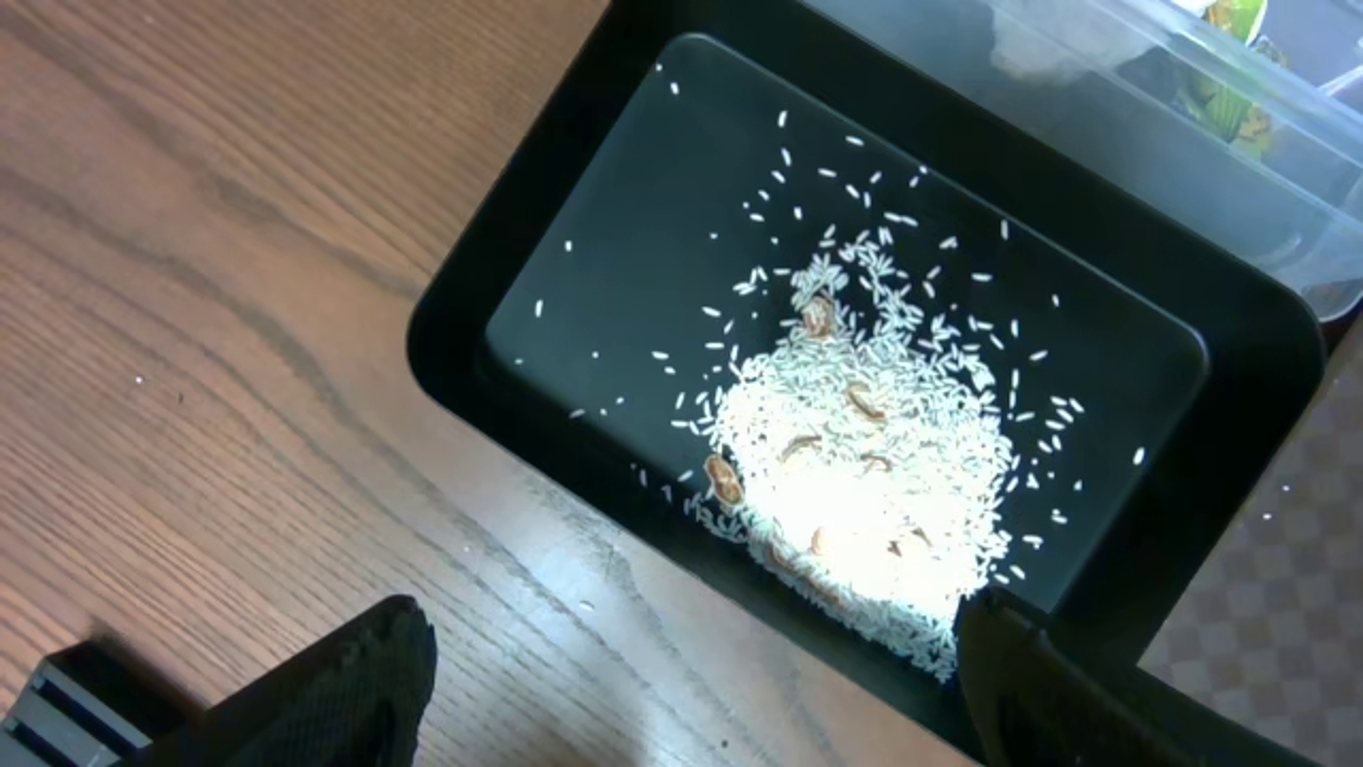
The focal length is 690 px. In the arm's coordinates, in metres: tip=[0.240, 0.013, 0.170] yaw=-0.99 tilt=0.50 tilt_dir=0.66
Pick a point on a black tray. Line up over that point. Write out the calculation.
Black tray: pixel (1246, 373)
Spot straight below the gripper: (703, 490)
Gap right in the picture ≈ 0.196 m
Gap up in the picture ≈ 0.047 m
Picture right, in the arm's axes = (cos(yaw), sin(yaw)) = (cos(-0.99), sin(-0.99)) = (0.549, -0.836)
Picture up, in the arm's axes = (-sin(yaw), cos(yaw)) = (0.836, 0.549)
Move = gap right · picture right + gap up · picture up = 0.196 · (0.549, -0.836) + 0.047 · (0.836, 0.549) = (0.147, -0.138) m
Target = tip + move = (0.240, 0.013) + (0.147, -0.138) = (0.387, -0.125) m
Distance to move = √(0.147² + (-0.138)²) = 0.202 m
Already lined up (within 0.02 m)? 0.202 ≥ 0.02, so no
